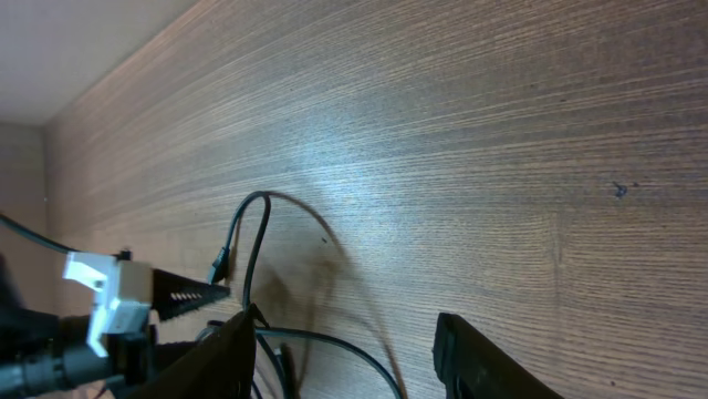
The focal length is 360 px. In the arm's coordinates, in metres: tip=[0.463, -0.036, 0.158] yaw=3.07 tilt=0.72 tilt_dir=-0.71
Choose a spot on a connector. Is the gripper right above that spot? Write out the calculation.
Connector: pixel (219, 266)
Going straight down, the gripper lands at: (500, 248)
Gap right in the picture ≈ -0.307 m
Gap up in the picture ≈ -0.051 m
Picture right, in the arm's axes = (cos(yaw), sin(yaw)) = (cos(3.07), sin(3.07)) = (-0.997, 0.072)
Picture up, in the arm's axes = (-sin(yaw), cos(yaw)) = (-0.072, -0.997)
Move = gap right × picture right + gap up × picture up = -0.307 × (-0.997, 0.072) + (-0.051) × (-0.072, -0.997) = (0.310, 0.029) m
Target = tip + move = (0.463, -0.036) + (0.310, 0.029) = (0.773, -0.007) m
Length of the move = √(0.310² + 0.029²) = 0.311 m
Lined up (within 0.02 m)? 0.311 ≥ 0.02, so no
